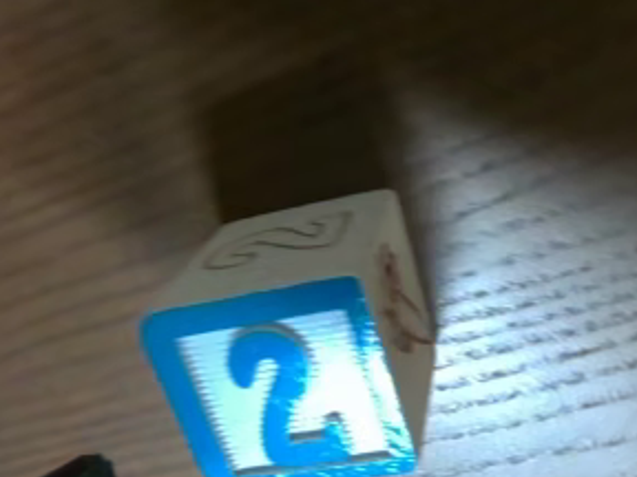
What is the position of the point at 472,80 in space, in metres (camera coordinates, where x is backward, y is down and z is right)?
(-0.100, -0.022, 0.022)

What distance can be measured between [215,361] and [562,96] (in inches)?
2.31

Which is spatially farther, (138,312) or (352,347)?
(138,312)

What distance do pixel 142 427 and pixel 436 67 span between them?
3.41 inches

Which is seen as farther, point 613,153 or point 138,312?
point 138,312

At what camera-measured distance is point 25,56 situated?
11.6cm

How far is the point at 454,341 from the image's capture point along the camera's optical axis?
0.383 feet

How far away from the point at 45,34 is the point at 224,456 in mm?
67

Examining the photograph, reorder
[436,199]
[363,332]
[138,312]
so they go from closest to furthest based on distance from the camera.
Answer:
[363,332] → [436,199] → [138,312]

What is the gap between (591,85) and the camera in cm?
9.6

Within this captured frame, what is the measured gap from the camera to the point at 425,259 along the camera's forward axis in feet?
0.37

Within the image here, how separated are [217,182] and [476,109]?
42 millimetres

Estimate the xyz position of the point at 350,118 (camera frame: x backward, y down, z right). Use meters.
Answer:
(-0.107, -0.018, 0.005)

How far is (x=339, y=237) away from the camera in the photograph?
9.6 cm

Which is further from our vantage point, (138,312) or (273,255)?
(138,312)

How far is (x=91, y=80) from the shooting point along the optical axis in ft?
0.38

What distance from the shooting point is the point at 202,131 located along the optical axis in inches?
4.46

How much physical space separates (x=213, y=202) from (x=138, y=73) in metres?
0.02

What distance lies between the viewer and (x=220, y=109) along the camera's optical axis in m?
0.11

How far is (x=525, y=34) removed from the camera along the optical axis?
9.6 centimetres

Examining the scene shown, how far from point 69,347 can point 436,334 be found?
0.07 meters

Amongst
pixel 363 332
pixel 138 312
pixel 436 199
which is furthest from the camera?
pixel 138 312

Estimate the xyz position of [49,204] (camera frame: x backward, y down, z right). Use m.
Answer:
(-0.125, -0.006, -0.043)
